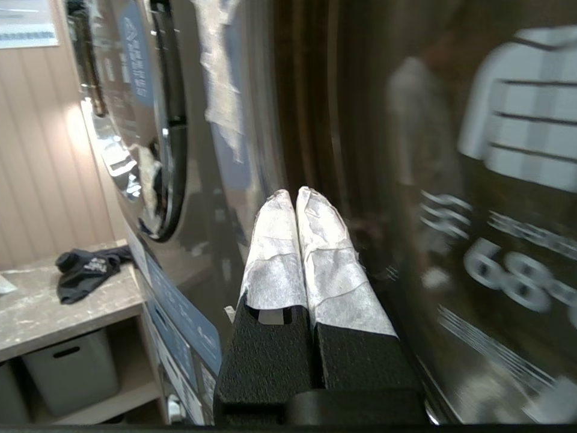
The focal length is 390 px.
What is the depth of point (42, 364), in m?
1.192
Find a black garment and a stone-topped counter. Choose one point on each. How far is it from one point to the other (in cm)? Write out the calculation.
Black garment: at (87, 270), depth ≈ 125.3 cm
Stone-topped counter: at (32, 319), depth ≈ 114.1 cm
Gap across the image ≈ 17.0 cm
Depth gap = 125.3 - 114.1 = 11.2 cm
Total distance = sqrt(gap across the image^2 + depth gap^2) = sqrt(17.0^2 + 11.2^2) = 20.4 cm
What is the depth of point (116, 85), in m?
0.576
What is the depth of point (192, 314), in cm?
53.3
